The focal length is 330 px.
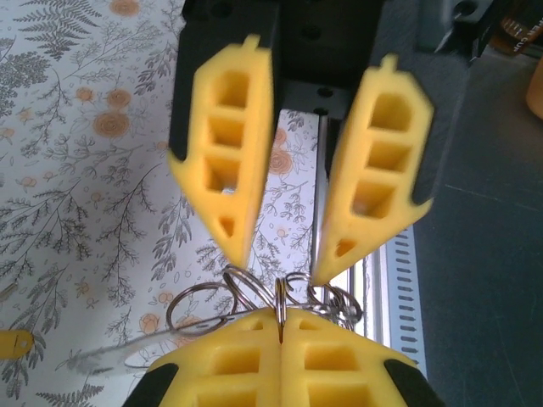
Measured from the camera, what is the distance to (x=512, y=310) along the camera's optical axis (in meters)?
0.40

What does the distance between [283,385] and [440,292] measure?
390mm

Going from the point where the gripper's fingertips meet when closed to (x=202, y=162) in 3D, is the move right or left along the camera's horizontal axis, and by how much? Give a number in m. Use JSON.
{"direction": "left", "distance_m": 0.022}

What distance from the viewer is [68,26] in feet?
1.46

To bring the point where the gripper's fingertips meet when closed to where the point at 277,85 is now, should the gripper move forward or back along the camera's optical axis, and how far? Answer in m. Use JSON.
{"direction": "forward", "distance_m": 0.024}

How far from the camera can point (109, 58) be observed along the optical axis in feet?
1.43

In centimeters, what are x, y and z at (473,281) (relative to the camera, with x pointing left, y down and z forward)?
(-24.6, 9.6, 40.4)

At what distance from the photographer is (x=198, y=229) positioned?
0.36 metres

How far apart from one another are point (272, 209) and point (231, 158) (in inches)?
11.66

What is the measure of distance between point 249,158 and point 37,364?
0.990 feet

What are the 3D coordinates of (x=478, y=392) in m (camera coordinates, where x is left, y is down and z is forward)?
(-0.215, 0.199, 0.345)

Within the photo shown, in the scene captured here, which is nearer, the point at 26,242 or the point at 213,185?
the point at 213,185

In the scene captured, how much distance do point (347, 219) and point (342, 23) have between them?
61mm

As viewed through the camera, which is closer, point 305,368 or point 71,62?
point 305,368

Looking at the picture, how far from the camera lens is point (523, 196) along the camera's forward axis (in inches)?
19.23

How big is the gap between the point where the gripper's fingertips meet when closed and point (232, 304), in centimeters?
24.8

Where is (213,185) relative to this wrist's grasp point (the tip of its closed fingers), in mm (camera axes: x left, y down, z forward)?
(21, -40, 10)

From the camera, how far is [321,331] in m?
0.08

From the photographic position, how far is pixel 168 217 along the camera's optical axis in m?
0.35

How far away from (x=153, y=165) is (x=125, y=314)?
164 millimetres

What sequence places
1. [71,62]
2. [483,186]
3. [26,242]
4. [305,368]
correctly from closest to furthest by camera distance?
[305,368] → [26,242] → [71,62] → [483,186]

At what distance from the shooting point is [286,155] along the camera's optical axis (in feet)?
1.40

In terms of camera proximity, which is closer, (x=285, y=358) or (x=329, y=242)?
(x=285, y=358)

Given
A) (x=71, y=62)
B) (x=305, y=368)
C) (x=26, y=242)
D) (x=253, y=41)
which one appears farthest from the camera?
(x=71, y=62)

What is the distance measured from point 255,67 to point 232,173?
0.03m

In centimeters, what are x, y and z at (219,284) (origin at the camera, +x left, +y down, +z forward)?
(5.5, 8.1, 33.1)

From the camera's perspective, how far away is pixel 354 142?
8.9 cm
